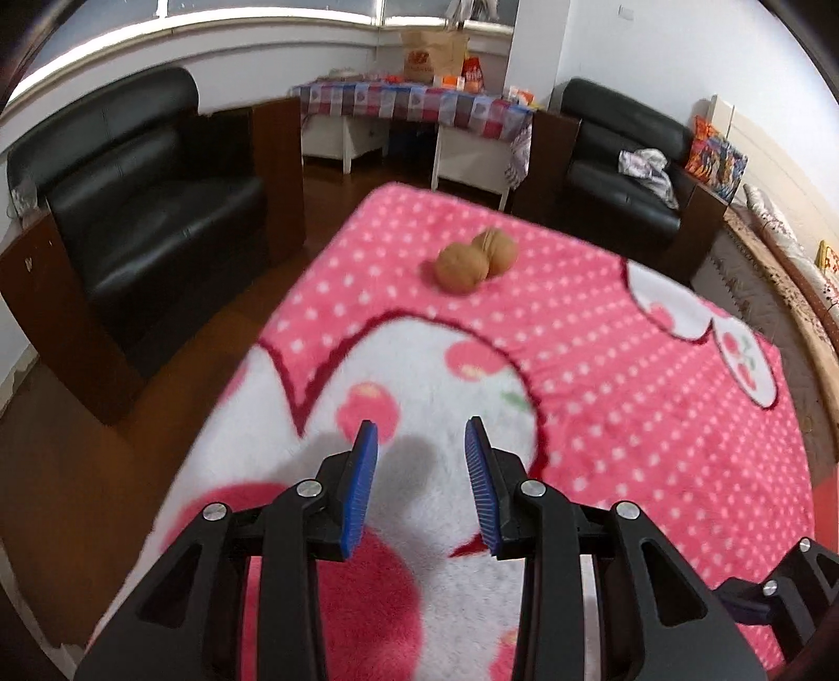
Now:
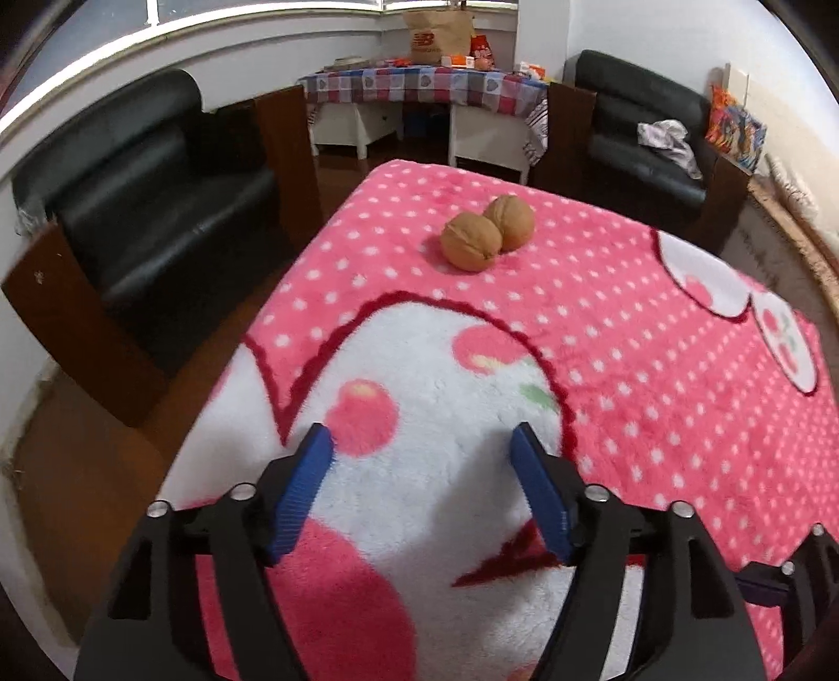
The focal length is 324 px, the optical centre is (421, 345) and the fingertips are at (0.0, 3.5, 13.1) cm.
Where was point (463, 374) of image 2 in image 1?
[454, 381]
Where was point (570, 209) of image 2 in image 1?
[549, 241]
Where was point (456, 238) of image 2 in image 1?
[451, 264]
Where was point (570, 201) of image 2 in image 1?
[549, 234]
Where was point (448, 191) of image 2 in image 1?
[441, 219]
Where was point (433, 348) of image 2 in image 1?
[429, 358]
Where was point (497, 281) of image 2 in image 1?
[483, 303]
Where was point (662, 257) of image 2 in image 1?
[629, 286]
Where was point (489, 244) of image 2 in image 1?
[478, 270]
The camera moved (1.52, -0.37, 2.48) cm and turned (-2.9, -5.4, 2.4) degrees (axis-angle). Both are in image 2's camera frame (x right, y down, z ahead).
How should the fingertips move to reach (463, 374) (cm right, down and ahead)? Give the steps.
Match in image 1: (454, 381)
Lens distortion: small
Corrected for the turn = (454, 381) rotated by (2.9, 5.4, -2.4) degrees = (486, 363)
Disparity in x = 486 - 463 = 23 px
Pixels from centre = 486 - 421 = 65 px
Depth = (focal length * move right - pixels from centre * move ahead) / disparity = (324 * 1.52 - 65 * 2.48) / 23 = (492.48 - 161.2) / 23 = 331.28 / 23 = 14.4 cm
Right of the camera = (x - centre x) * depth / focal length = (463 - 421) * 14.4 / 324 = 1.9 cm
Down from the camera = (y - centre y) * depth / focal length = (374 - 345) * 14.4 / 324 = 1.3 cm
From the fingertips = (right, down, depth) - fingertips = (1.9, 1.3, 14.4) - (0.0, 3.5, 13.1) = (1.9, -2.2, 1.3) cm
Between the fingers? no
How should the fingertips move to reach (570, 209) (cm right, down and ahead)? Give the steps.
Match in image 1: (549, 241)
Lens distortion: too large to triangulate
Depth by eye: about 22.0 cm
Right of the camera: about 11.8 cm
Down from the camera: about -10.7 cm
From the fingertips = (right, down, depth) - fingertips = (11.8, -10.7, 22.0) - (0.0, 3.5, 13.1) = (11.8, -14.2, 8.9) cm
Between the fingers? no
